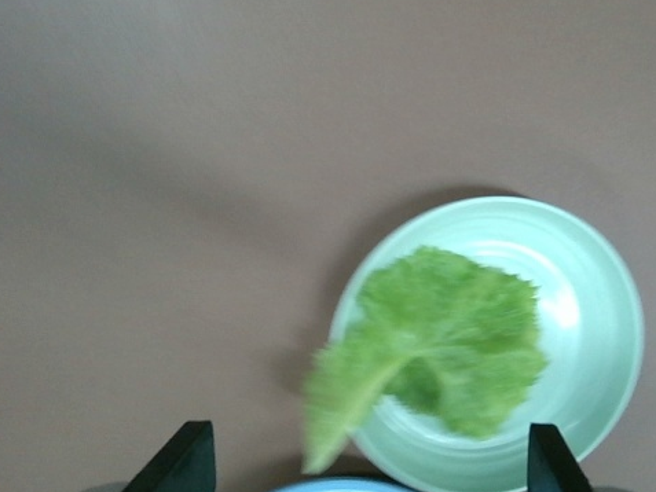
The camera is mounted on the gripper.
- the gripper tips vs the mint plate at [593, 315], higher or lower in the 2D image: lower
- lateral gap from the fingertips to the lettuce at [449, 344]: 3.8 cm to the right
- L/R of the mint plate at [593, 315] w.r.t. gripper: right
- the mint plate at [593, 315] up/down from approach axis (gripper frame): 0.4 cm up
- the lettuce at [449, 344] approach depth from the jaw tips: 17.3 cm
